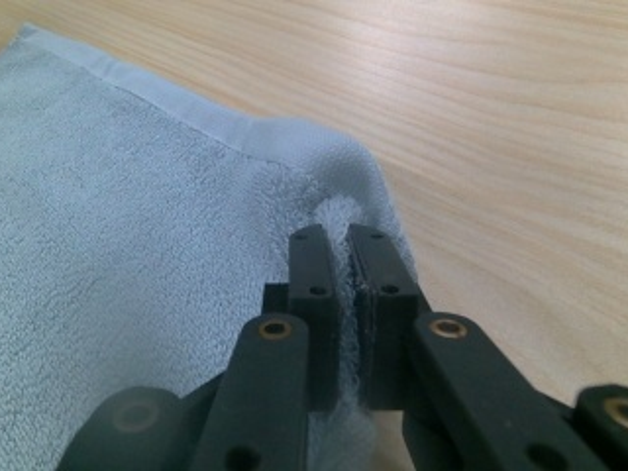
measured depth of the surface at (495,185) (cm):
15.7
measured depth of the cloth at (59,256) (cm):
16.7
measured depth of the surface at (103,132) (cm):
20.9
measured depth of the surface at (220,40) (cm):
24.4
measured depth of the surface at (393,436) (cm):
9.0
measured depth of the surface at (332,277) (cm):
8.5
